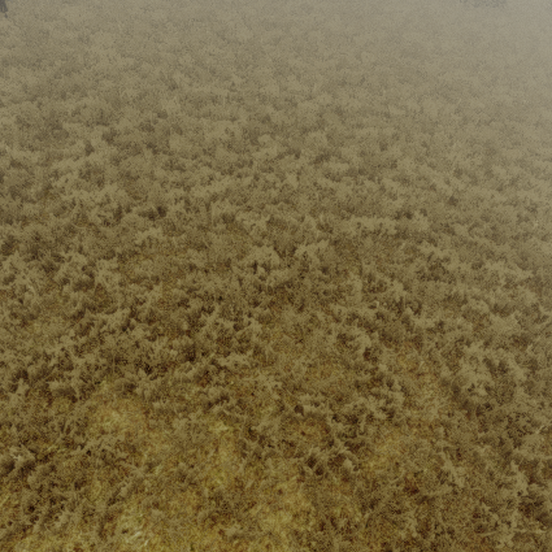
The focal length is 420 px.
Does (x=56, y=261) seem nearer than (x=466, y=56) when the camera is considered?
Yes

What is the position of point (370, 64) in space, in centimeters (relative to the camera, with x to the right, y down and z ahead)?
(357, -797, 1465)

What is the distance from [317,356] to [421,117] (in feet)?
31.6

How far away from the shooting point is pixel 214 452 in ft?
20.5

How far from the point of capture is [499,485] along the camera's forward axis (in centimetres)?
622

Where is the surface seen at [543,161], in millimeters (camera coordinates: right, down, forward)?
(8526, -3640, 12279)

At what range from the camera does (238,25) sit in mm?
15852

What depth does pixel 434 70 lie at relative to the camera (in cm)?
1480

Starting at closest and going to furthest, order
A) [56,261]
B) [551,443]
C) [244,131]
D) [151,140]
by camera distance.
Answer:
[551,443] → [56,261] → [151,140] → [244,131]

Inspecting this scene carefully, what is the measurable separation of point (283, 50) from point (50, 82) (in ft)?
25.9

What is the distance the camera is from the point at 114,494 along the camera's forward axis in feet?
18.9

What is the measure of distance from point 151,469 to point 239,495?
137 cm

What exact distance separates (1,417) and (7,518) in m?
1.22

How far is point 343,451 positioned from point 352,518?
0.79 metres

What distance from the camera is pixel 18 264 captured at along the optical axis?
7.48m

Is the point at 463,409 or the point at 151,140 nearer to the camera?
the point at 463,409

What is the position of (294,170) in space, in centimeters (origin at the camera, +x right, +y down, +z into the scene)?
(49, -272, 1042)

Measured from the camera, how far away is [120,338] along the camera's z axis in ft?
21.8

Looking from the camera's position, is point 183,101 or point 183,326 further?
point 183,101

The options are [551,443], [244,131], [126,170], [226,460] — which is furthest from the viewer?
[244,131]

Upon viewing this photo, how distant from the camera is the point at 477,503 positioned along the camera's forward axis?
19.4 ft

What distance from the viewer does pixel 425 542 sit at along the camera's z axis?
555 centimetres

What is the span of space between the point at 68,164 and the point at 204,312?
15.6ft
